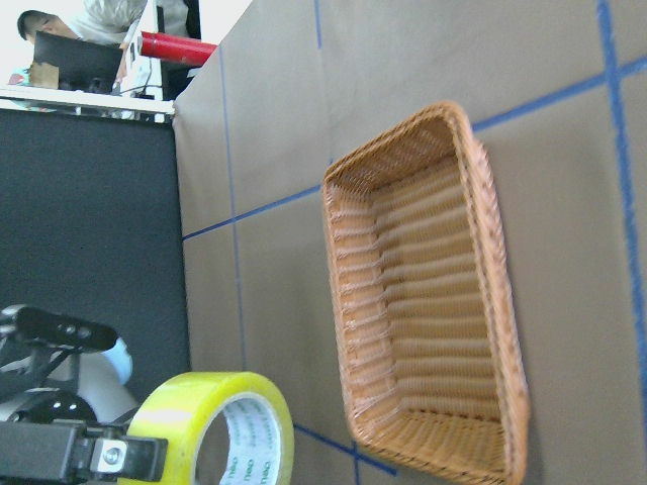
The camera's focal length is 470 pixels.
1. Which would the camera see as farther away: the surface at (224,164) or the surface at (573,409)?
A: the surface at (224,164)
B: the surface at (573,409)
A: the surface at (224,164)
2. Give an estimate of the distance between the surface at (91,149) and the surface at (573,409).
A: 132.1 inches
B: 51.2 inches
C: 82.2 inches
D: 212.2 inches
B: 51.2 inches
3. In this picture, how far from the camera is the surface at (91,149)?
A: 71.3 inches
B: 50.9 inches
B: 50.9 inches
4. Say the depth of the surface at (494,288).
A: 21.9 inches
B: 15.5 inches
C: 43.6 inches
D: 30.9 inches
B: 15.5 inches
5. camera to the surface at (542,182) distance pls
A: 29.8 inches
B: 53.8 inches
C: 16.5 inches
D: 97.0 inches
C: 16.5 inches
6. Using depth, how far is the surface at (542,182) from the surface at (224,164)?
A: 15.2 inches
B: 31.1 inches
C: 7.4 inches
B: 31.1 inches
7. Tell me if the surface at (197,198) is farther away than the surface at (346,177).
A: No
B: Yes
B: Yes
